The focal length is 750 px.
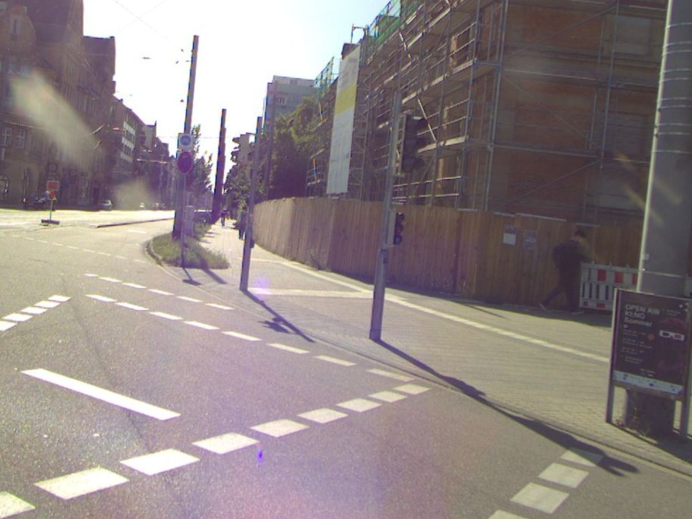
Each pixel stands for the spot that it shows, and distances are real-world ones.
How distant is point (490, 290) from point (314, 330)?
8.10 meters

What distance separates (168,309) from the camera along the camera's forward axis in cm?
1123

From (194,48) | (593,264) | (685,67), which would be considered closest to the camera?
(685,67)

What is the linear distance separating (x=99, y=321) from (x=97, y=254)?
10838 mm

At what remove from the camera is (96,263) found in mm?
16923

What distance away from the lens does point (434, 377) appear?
901 centimetres

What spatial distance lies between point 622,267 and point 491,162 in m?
5.14

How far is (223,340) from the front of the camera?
9.36 m

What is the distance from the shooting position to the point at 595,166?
2271 centimetres

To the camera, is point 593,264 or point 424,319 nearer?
point 424,319

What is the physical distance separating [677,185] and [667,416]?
2.06 m

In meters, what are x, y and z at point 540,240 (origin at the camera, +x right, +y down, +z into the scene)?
(4.43, -0.46, 18.50)

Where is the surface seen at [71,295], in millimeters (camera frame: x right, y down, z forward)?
(-4166, 551, 10943)

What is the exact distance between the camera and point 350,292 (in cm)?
1670

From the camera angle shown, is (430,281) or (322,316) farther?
(430,281)

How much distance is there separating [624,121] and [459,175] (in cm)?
490

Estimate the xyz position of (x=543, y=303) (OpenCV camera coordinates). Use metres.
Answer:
(4.12, 0.88, 17.09)

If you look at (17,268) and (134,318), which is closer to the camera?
(134,318)

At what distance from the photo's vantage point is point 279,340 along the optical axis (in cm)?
1002

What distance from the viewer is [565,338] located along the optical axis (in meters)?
13.1

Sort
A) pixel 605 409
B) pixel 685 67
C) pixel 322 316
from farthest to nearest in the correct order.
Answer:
pixel 322 316 → pixel 605 409 → pixel 685 67

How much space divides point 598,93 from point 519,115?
2202mm

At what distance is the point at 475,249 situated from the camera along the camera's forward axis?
18.4 metres
